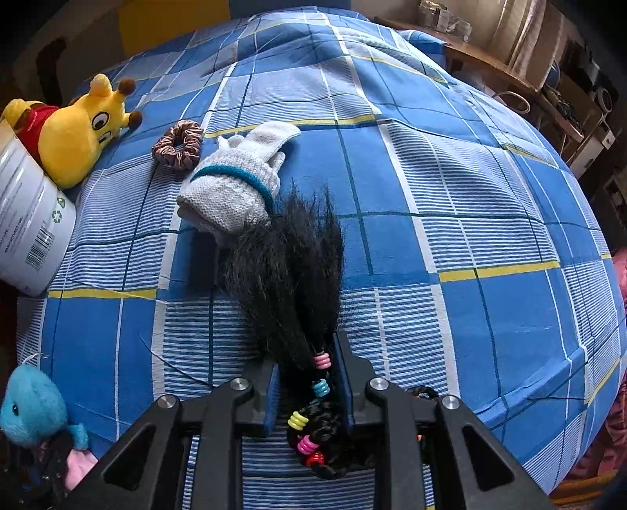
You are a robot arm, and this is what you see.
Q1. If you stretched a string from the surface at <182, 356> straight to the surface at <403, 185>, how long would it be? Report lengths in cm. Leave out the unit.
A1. 19.0

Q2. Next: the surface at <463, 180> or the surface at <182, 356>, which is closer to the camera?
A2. surface at <182, 356>

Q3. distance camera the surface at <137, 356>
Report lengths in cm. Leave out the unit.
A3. 11.9

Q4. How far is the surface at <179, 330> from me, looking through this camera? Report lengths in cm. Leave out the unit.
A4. 12.6

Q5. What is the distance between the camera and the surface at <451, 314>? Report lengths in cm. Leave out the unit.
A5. 12.7

